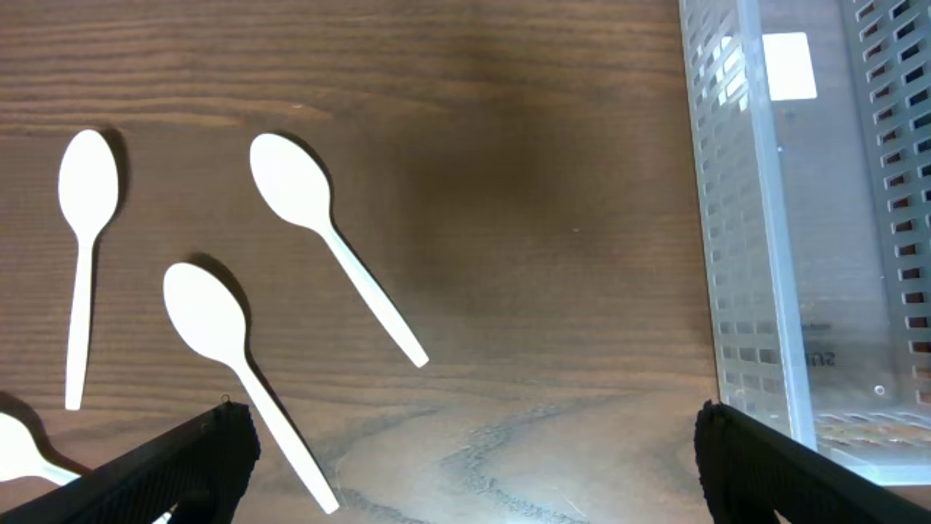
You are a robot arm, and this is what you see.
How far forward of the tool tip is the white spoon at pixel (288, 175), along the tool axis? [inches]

8.5 in ahead.

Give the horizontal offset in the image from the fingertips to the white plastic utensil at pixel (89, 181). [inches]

Just about 9.4 in to the left.

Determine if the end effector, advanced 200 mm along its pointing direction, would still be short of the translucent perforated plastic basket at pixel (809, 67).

yep

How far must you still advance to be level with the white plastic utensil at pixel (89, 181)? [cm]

Looks like 21.6 cm.

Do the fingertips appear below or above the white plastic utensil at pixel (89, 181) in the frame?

In the frame, the fingertips are below the white plastic utensil at pixel (89, 181).

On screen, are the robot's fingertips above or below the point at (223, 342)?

The robot's fingertips appear below the point at (223, 342) in the picture.

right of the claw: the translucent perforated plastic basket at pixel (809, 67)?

yep

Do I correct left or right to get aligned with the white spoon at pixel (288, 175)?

It's left for the white spoon at pixel (288, 175).

